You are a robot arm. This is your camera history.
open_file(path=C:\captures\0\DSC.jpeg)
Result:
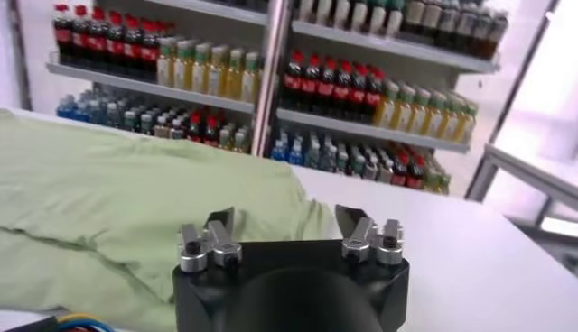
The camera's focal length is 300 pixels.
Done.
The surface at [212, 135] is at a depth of 135.8 cm.
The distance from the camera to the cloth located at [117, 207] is 32.3 cm.
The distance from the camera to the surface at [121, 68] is 128.8 cm.
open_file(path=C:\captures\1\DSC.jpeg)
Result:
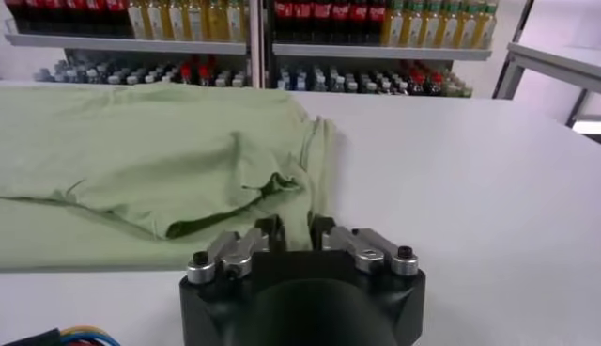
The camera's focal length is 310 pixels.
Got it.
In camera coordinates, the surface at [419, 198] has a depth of 27.2 cm.
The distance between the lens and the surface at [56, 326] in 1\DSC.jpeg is 16.2 cm.
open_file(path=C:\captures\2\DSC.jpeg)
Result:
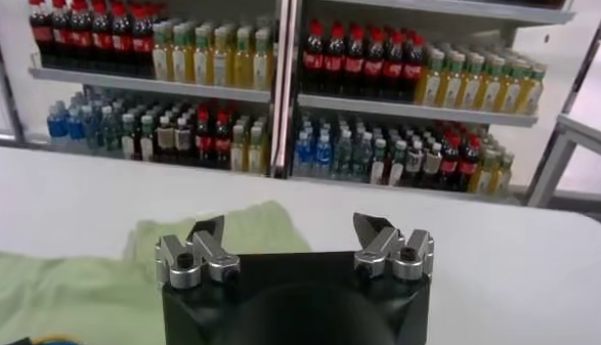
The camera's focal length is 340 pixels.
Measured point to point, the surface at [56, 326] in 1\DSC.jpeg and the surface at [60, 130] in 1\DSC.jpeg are 27.5 cm apart.
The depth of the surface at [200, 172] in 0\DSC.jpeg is 43.6 cm.
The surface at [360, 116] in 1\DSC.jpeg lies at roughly 41.8 cm from the camera.
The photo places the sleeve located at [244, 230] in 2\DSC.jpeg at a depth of 37.2 cm.
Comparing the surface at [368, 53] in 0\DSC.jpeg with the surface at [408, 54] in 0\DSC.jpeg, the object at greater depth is the surface at [368, 53] in 0\DSC.jpeg.
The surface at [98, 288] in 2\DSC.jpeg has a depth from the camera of 28.2 cm.
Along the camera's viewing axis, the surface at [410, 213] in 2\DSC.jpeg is 44.0 cm out.
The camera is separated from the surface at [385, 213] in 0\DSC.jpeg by 43.6 cm.
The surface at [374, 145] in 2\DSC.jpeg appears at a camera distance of 131.7 cm.
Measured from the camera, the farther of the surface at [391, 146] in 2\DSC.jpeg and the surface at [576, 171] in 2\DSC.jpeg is the surface at [576, 171] in 2\DSC.jpeg.
